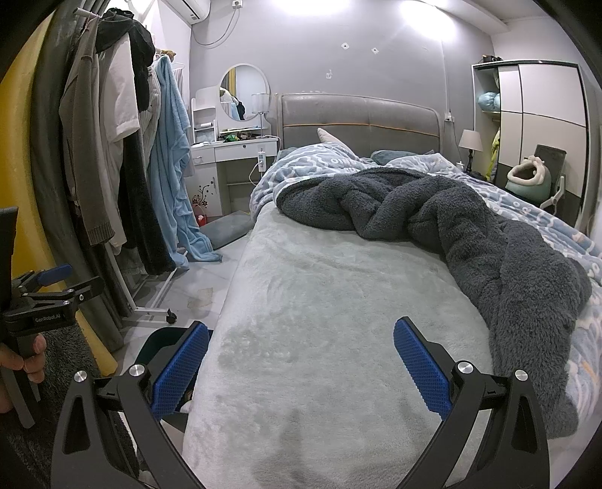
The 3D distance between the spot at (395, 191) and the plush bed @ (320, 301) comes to 0.316 m.
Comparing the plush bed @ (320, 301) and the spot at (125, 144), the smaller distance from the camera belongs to the plush bed @ (320, 301).
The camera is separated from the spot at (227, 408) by 0.186 m.
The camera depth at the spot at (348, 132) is 1.662 m.
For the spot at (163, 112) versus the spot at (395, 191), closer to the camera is the spot at (395, 191).
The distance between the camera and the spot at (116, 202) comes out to 0.564 m.
